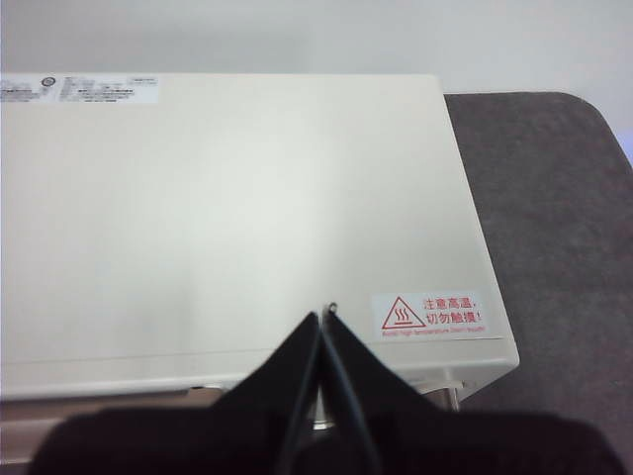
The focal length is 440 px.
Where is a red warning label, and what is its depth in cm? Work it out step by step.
Position in the image: (401, 317)
Endpoints: (402, 299), (404, 327)
Apparent span = sqrt((404 - 402)^2 + (327 - 299)^2) = 28 px
Physical span: about 1.4 cm
Distance from the camera = focal length * physical span / apparent span = 440 * 1.4 / 28 = 22.0 cm
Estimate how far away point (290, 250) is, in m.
0.24
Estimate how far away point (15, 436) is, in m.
0.19
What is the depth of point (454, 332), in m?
0.22
